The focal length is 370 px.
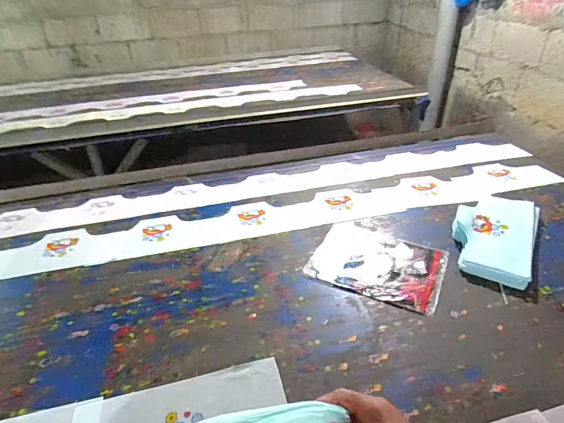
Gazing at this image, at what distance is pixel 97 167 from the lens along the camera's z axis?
1.711 meters

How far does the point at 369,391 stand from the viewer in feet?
1.954

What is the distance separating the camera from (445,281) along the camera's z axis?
2.597ft

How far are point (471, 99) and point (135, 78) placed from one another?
2.088 meters

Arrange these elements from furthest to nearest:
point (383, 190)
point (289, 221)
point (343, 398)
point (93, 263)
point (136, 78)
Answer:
point (136, 78) > point (383, 190) > point (289, 221) > point (93, 263) > point (343, 398)

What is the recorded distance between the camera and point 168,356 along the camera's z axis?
0.675m

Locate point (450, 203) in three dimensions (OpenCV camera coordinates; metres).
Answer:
(0.468, -0.023, 1.036)

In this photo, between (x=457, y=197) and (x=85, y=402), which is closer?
(x=85, y=402)

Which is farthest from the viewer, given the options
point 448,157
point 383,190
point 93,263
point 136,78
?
point 136,78

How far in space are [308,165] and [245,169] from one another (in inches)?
8.73

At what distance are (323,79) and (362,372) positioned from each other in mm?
1844

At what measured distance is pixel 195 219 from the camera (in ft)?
3.405

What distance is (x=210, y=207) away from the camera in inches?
43.12

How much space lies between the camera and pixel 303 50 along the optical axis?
274.0 centimetres

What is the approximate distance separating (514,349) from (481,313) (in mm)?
90

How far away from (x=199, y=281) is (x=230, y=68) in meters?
1.977

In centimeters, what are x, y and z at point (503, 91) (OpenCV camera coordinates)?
(120.0, -65.3, 202.4)

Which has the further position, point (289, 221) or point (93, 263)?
point (289, 221)

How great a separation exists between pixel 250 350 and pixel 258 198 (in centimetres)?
53.4

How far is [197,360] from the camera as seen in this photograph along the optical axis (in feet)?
2.173

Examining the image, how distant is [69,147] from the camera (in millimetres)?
1658

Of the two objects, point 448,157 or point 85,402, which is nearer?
point 85,402

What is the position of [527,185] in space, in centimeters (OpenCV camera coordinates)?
(72.1, -7.5, 109.5)
